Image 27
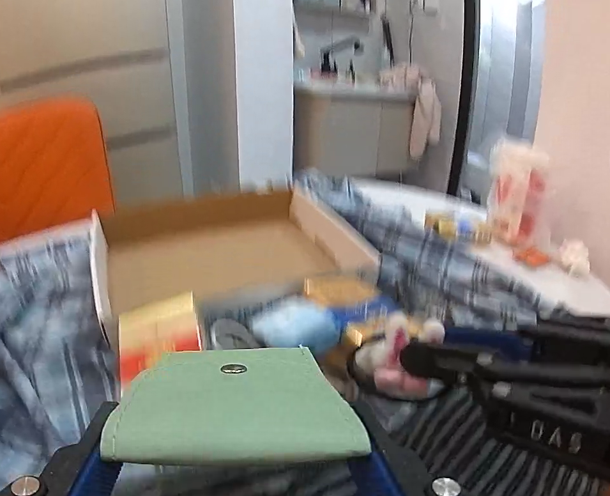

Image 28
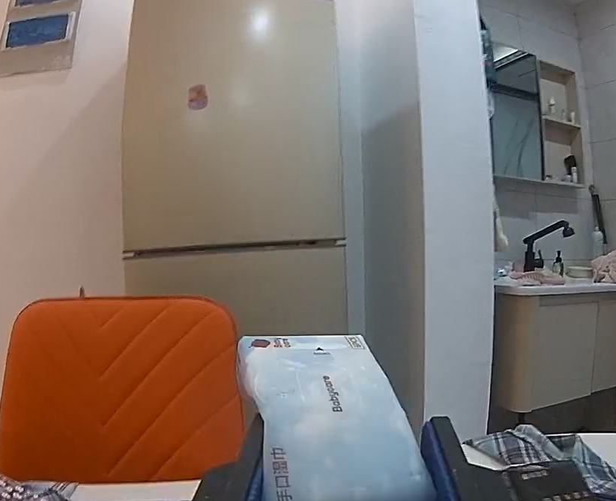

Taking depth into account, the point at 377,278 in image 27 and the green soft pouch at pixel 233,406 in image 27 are twenty-nine centimetres apart.
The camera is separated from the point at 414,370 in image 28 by one hundred twenty-nine centimetres.
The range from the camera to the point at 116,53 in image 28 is one hundred forty-two centimetres.
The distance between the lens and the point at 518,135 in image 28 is one hundred seventy-nine centimetres.
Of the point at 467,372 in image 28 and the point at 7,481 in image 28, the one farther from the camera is the point at 467,372 in image 28.
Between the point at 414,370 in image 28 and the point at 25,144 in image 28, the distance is one hundred forty-eight centimetres.
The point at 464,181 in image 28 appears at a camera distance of one hundred twenty-six centimetres.
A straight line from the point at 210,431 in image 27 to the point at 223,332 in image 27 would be nineteen centimetres long.
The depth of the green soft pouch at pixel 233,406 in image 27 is ten centimetres.
